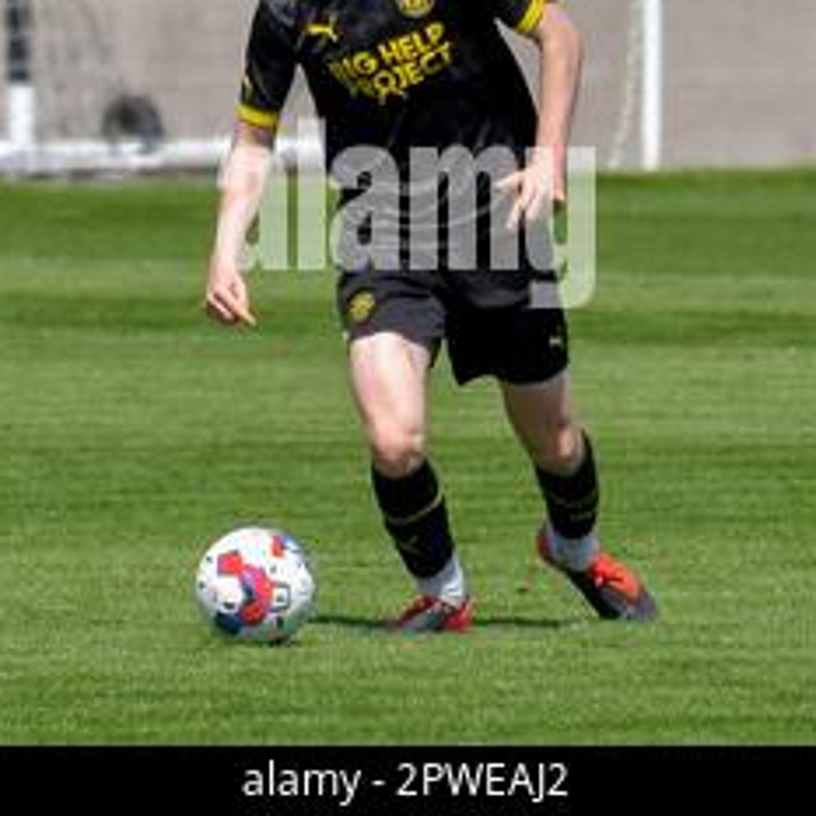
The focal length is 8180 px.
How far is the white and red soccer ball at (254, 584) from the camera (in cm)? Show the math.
Endpoints: (194, 584), (316, 584)
True span ≈ 26.7 cm
Span in pixels = 316 - 194 = 122 px
Depth = focal length · true span / span in pixels = 8180 · 26.7 / 122 = 1790.2 cm
